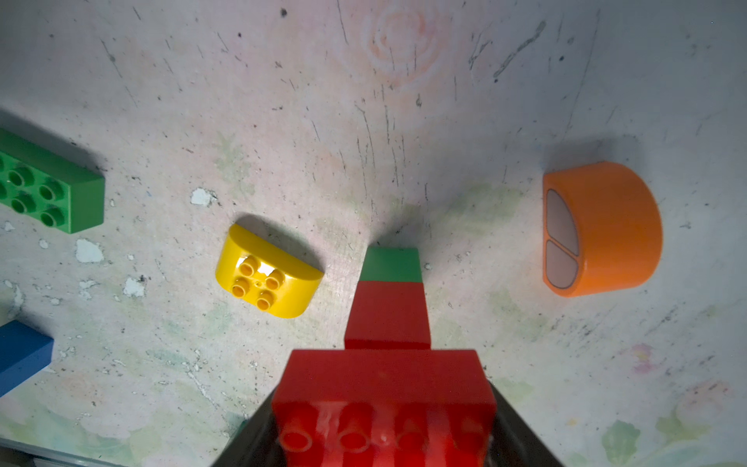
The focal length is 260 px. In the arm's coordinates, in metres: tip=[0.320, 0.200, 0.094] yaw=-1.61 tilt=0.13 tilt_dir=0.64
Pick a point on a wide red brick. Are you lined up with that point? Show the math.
Wide red brick: at (384, 384)
Where the gripper would land: (388, 275)
Gap right in the image ≈ 0.003 m
Gap up in the image ≈ 0.024 m (measured parallel to the ground, though from here the point appears below the landing spot)
Image right, in the arm's axes = (cos(yaw), sin(yaw)) = (cos(-1.61), sin(-1.61)) = (-0.039, -0.999)
Image up, in the arm's axes = (-sin(yaw), cos(yaw)) = (0.999, -0.039)
Move = gap right × image right + gap up × image up = 0.003 × (-0.039, -0.999) + 0.024 × (0.999, -0.039) = (0.024, -0.004) m
Target = tip + move = (0.320, 0.200) + (0.024, -0.004) = (0.344, 0.196) m
Length of the move = √(0.024² + (-0.004)²) = 0.024 m
Lined up (within 0.02 m)? 0.024 ≥ 0.02, so no
